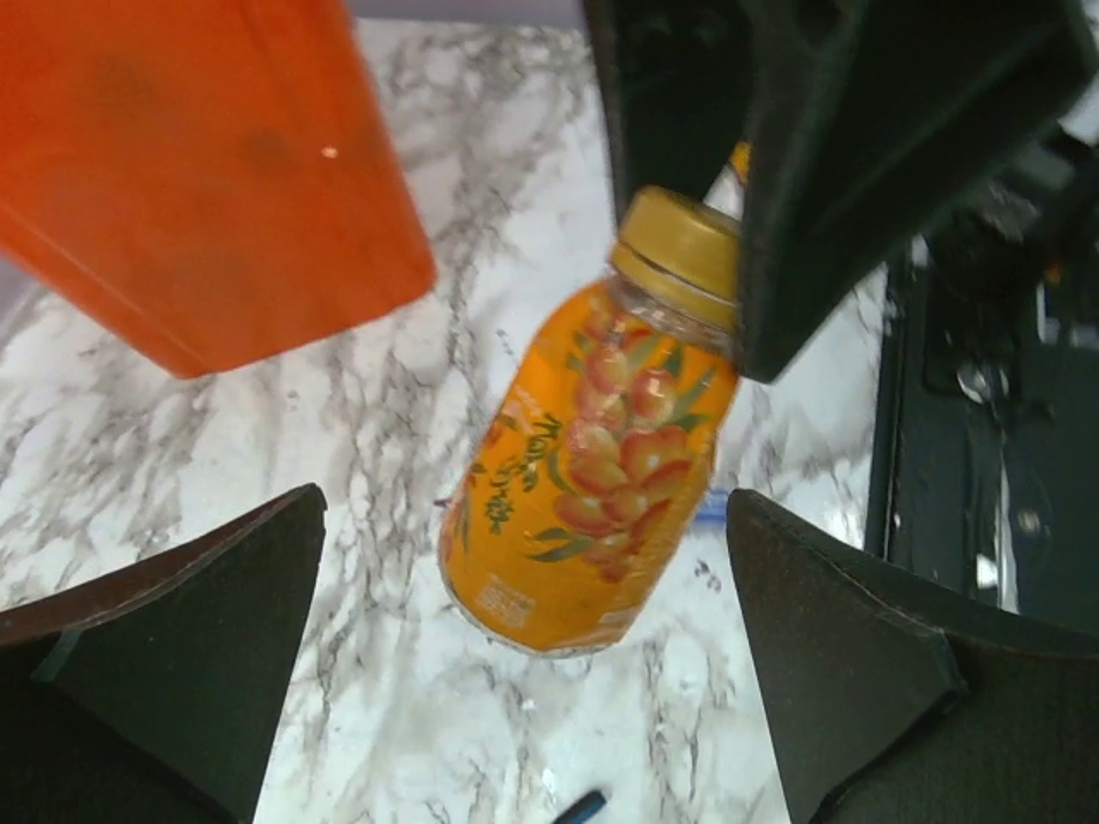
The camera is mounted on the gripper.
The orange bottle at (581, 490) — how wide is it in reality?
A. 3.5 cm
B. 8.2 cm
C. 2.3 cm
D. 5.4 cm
D
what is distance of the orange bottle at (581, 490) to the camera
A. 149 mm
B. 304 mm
A
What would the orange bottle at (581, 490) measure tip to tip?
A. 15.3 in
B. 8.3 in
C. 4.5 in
C
